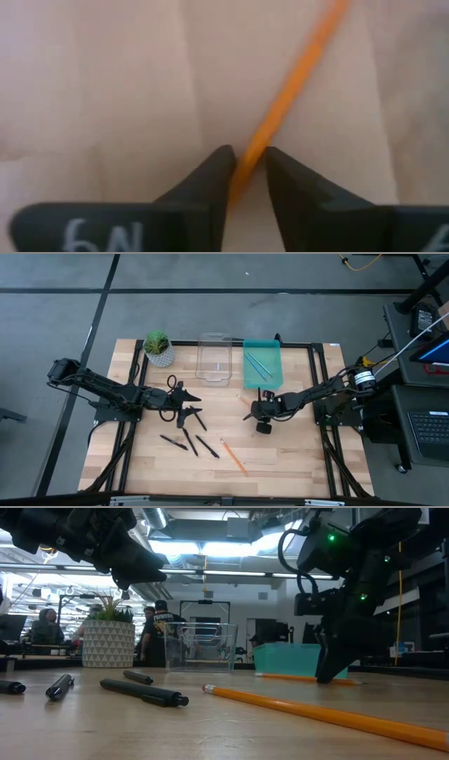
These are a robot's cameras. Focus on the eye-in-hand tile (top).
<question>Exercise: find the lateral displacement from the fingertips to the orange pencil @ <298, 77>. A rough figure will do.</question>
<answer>2 centimeters to the right.</answer>
